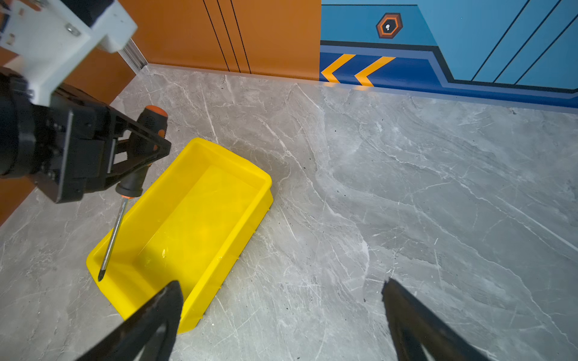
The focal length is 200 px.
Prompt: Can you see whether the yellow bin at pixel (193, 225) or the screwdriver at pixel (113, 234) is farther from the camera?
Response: yellow bin

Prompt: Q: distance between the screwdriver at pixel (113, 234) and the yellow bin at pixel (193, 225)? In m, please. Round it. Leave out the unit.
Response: 0.13

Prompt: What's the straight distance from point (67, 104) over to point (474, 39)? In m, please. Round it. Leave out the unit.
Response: 0.58

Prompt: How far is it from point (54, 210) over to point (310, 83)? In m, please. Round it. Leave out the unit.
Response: 0.63

